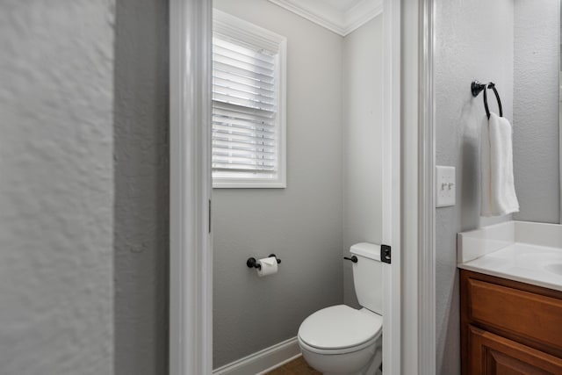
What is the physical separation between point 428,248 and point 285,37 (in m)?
1.55

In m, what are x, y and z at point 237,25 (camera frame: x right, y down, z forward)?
(-0.25, -0.94, 1.58)

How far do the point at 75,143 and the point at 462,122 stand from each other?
4.00 feet

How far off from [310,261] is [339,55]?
5.11ft

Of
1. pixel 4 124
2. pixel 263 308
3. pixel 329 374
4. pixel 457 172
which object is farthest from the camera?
pixel 263 308

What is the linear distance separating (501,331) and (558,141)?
1019 mm

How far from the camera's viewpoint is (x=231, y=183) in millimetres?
1589

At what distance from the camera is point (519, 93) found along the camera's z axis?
4.72 feet

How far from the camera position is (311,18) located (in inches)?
74.2

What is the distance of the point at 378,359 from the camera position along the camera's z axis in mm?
1487

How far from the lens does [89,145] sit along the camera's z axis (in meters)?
0.33

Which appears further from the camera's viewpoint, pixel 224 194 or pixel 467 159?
pixel 224 194

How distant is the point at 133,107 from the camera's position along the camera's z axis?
37 centimetres

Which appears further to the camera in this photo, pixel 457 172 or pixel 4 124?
pixel 457 172

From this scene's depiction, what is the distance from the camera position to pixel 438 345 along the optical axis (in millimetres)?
958

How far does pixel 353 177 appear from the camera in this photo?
2.04 m

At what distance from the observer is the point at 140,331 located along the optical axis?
380mm

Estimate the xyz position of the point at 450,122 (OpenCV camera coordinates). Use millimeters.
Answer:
(617, -237, 991)

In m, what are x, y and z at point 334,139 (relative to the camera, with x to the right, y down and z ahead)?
(0.41, -0.37, 2.07)

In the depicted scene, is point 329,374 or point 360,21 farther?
point 360,21

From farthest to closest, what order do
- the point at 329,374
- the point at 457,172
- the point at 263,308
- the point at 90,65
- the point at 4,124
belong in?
the point at 263,308 > the point at 329,374 > the point at 457,172 > the point at 90,65 > the point at 4,124

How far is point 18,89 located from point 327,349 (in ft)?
4.53

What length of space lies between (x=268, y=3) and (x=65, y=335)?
6.30 ft
